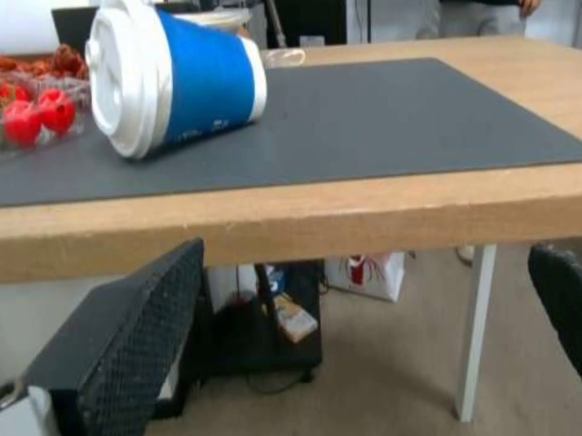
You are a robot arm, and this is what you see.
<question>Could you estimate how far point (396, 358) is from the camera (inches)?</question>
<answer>roughly 46.8 inches</answer>
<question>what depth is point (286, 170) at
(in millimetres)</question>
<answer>roughly 240 millimetres</answer>
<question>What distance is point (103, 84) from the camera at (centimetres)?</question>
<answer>roughly 28.5 centimetres</answer>
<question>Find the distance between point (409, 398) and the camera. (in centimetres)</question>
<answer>roughly 106.3 centimetres</answer>
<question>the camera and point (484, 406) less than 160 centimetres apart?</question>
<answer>yes</answer>
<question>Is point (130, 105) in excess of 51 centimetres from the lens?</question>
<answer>no</answer>
